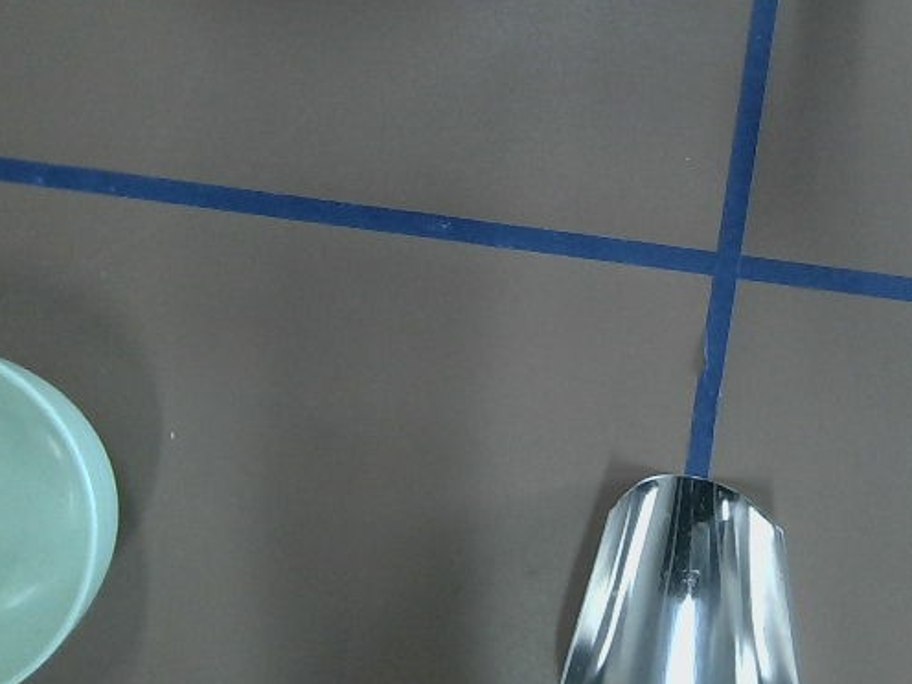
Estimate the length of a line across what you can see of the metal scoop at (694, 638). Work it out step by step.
True size ≈ 9.0 cm
Opposite edges: (572, 638), (793, 638)
Apparent size = 793 − 572 = 221 px
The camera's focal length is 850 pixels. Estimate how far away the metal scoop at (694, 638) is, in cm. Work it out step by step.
Distance = focal length × true size / apparent size = 850 × 9.0 / 221 = 34.6 cm
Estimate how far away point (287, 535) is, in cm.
35.9
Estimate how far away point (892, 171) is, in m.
0.353
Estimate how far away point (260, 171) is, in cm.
35.4
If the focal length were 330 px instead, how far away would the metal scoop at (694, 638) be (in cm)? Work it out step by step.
Distance = focal length × true size / apparent size = 330 × 9.0 / 221 = 13.4 cm
